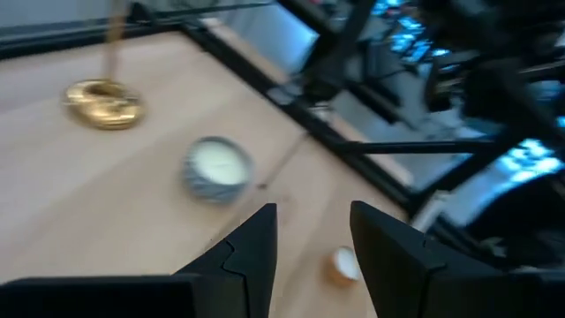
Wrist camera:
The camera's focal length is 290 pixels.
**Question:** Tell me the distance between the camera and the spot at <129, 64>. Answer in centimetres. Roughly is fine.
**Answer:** Approximately 55cm.

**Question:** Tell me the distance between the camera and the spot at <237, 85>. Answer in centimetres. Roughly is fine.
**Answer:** Approximately 42cm.

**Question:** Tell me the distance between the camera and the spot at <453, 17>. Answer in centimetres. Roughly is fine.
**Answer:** Approximately 31cm.

